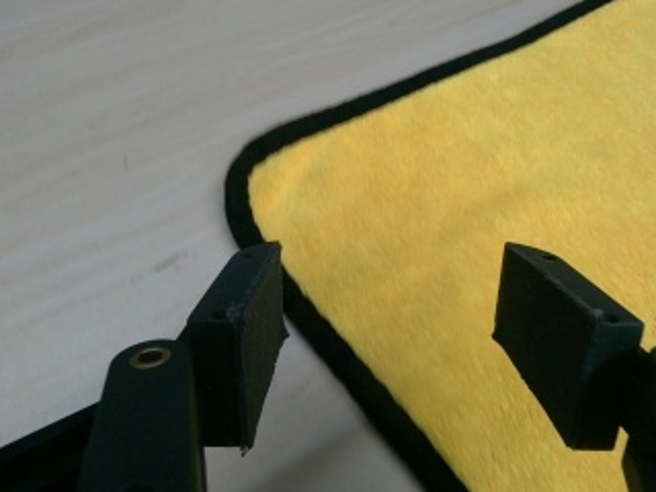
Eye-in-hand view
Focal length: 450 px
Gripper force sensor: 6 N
Camera distance of the point at (575, 42)?

25.7cm

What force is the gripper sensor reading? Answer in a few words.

6 N

How far from the camera would you say the point at (185, 242) is?

17.1cm

What's the range from the camera to the cloth at pixel (575, 185)?

19.7cm

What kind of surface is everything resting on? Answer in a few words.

A pale, wood-grained surface

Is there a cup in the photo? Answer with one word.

No

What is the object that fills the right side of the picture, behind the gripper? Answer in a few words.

A yellow cloth with black edging

